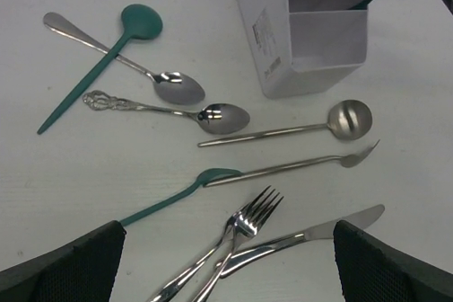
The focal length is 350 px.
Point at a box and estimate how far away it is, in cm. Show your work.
Location: (308, 42)
Endpoints: (247, 34), (366, 34)
Apparent span = 366 - 247 = 119 px
Actual span ≈ 13.0 cm
Depth = focal length * actual span / apparent span = 350 * 13.0 / 119 = 38.2 cm
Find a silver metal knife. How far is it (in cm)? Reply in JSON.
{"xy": [361, 219], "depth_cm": 41.8}
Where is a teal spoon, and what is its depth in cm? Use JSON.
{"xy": [141, 20], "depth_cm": 35.9}
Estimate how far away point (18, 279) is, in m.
0.09
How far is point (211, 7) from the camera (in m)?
0.40
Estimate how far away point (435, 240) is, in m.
0.45
